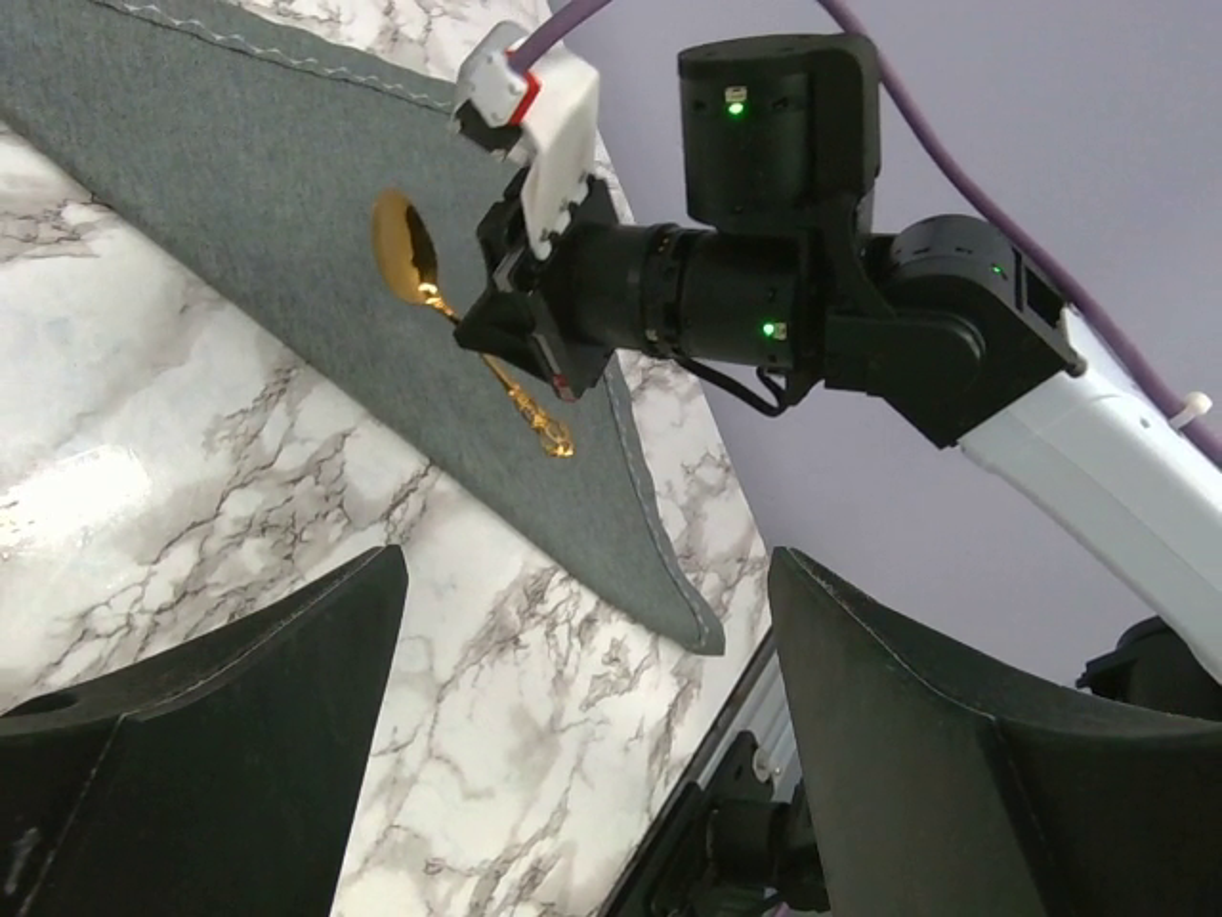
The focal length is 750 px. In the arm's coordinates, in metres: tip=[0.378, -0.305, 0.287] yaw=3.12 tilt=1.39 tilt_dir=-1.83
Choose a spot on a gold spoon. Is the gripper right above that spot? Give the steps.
Gold spoon: at (405, 249)
Where the gripper would land: (95, 672)
Error right in the picture ≈ 0.064 m
Error up in the picture ≈ 0.208 m
Picture right, in the arm's axes = (cos(yaw), sin(yaw)) = (cos(3.12), sin(3.12)) = (-1.000, 0.022)
Picture up, in the arm's axes = (-sin(yaw), cos(yaw)) = (-0.022, -1.000)
Move = error right × picture right + error up × picture up = 0.064 × (-1.000, 0.022) + 0.208 × (-0.022, -1.000) = (-0.069, -0.207) m
New position = tip + move = (0.378, -0.305) + (-0.069, -0.207) = (0.309, -0.512) m
Length of the move = √((-0.069)² + (-0.207)²) = 0.218 m
Lined up (within 0.02 m)? 0.218 ≥ 0.02, so no
